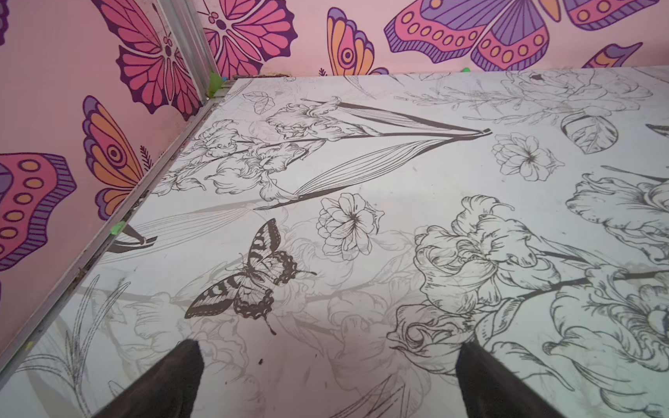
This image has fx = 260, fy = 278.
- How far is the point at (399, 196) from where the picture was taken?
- Measured from the camera, the point at (399, 196) is 0.231 meters away.
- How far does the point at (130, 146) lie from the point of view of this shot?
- Along the camera's viewing axis, the point at (130, 146) is 0.332 meters out.
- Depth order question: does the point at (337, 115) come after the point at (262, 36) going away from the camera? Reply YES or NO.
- NO
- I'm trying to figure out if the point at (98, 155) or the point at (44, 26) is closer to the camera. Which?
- Comparing the point at (98, 155) and the point at (44, 26), the smaller distance from the camera belongs to the point at (44, 26).
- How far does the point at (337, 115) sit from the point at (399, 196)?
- distance from the point at (399, 196) to the point at (337, 115) is roughly 0.142 meters
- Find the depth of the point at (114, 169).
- Seen from the camera, the point at (114, 169) lies at a depth of 0.313 meters.
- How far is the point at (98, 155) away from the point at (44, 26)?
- The direct distance between the point at (98, 155) and the point at (44, 26) works out to 0.117 meters.
